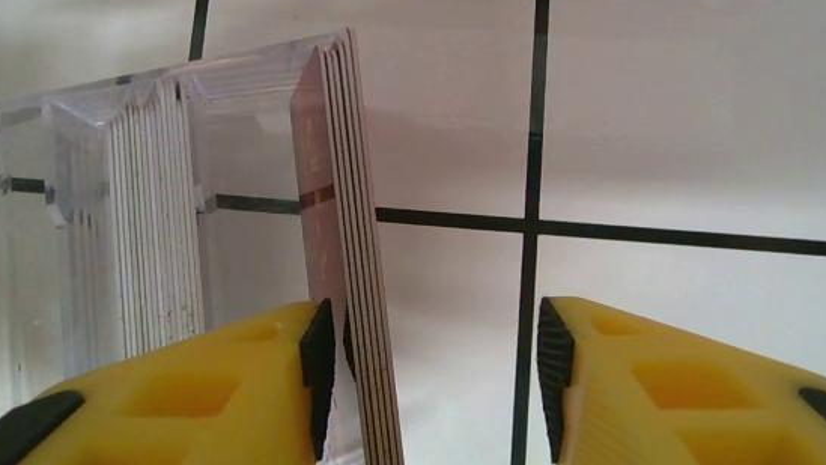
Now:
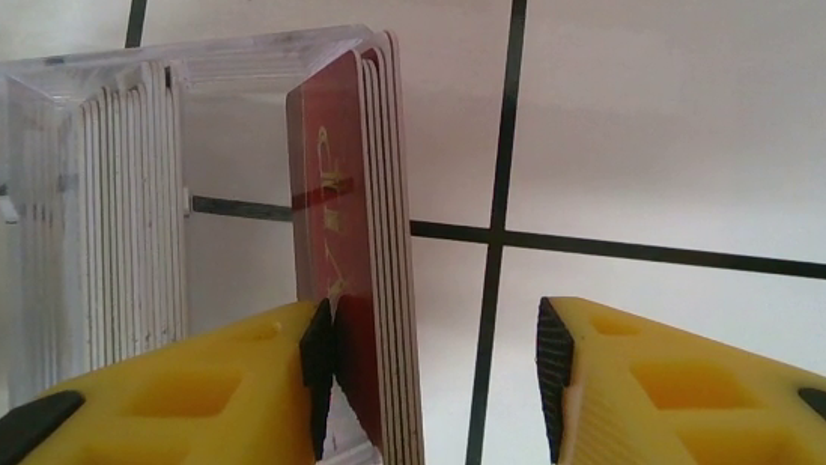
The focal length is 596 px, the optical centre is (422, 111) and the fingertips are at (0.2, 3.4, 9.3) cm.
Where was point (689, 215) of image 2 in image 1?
[726, 201]
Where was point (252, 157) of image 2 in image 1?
[269, 158]
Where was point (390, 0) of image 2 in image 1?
[416, 21]
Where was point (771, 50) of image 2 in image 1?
[795, 44]
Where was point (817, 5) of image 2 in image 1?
out of view
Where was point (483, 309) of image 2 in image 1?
[522, 297]
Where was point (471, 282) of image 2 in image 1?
[508, 271]
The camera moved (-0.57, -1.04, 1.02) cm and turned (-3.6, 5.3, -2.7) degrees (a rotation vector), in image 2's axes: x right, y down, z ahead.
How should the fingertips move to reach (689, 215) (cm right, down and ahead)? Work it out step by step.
Match in image 1: (726, 201)
Lens distortion: small
With the camera's turn undone = (726, 201) rotated by (3.6, -5.3, 2.7) degrees = (654, 172)
Parallax in y = 172 - 215 = -43 px
Pixels from centre = 172 - 111 = 61 px
Depth = (focal length * move down - pixels from centre * move ahead) / parallax = (596 * (-1.04) - 61 * 1.02) / (-43) = (-619.84 - 62.22) / (-43) = -682.06 / (-43) = 15.9 cm
Right of the camera = (x - centre x) * depth / focal length = (689 - 422) * 15.9 / 596 = 7.1 cm
Down from the camera = (y - centre y) * depth / focal length = (215 - 111) * 15.9 / 596 = 2.8 cm
Offset = (right, down, depth) - fingertips = (7.1, 2.8, 15.9) - (0.2, 3.4, 9.3) = (6.9, -0.6, 6.6) cm
Would the fingertips close on that exact spot? no
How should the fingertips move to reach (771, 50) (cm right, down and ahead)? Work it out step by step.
Match in image 1: (795, 44)
Lens distortion: small
With the camera's turn undone = (795, 44) rotated by (3.6, -5.3, 2.7) degrees = (728, 26)
Parallax in x = 728 - 771 = -43 px
Pixels from centre = 728 - 422 = 306 px
Depth = (focal length * move right - pixels from centre * move ahead) / parallax = (596 * (-0.57) - 306 * 1.02) / (-43) = (-339.72 - 312.12) / (-43) = -651.84 / (-43) = 15.2 cm
Right of the camera = (x - centre x) * depth / focal length = (771 - 422) * 15.2 / 596 = 8.9 cm
Down from the camera = (y - centre y) * depth / focal length = (50 - 111) * 15.2 / 596 = -1.6 cm
Offset = (right, down, depth) - fingertips = (8.9, -1.6, 15.2) - (0.2, 3.4, 9.3) = (8.7, -5.0, 5.9) cm
Would the fingertips close on that exact spot? no
